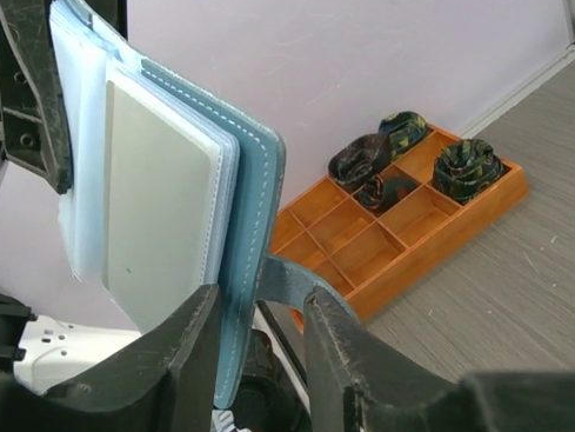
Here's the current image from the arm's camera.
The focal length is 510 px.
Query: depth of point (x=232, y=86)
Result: 73.3 centimetres
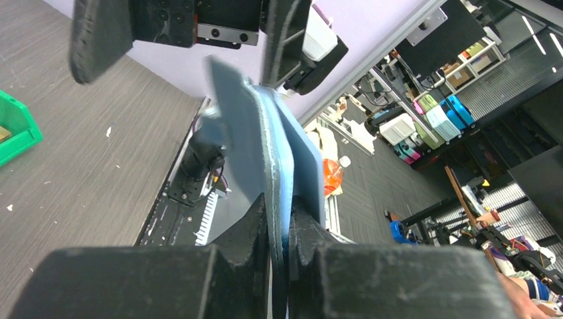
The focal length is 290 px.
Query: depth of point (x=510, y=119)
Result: 428.3 centimetres
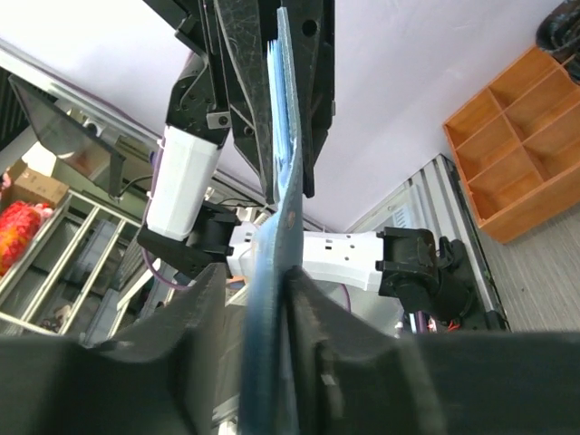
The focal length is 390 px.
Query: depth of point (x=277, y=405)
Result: 10.3 centimetres
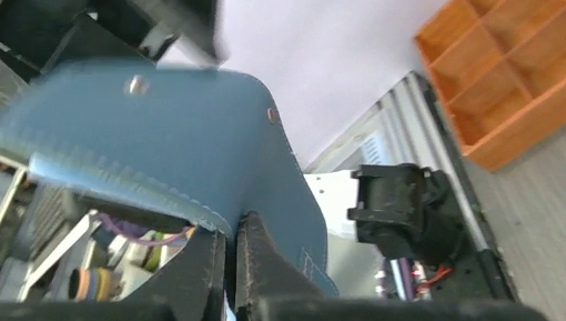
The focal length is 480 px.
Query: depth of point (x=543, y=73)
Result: 56.8 centimetres
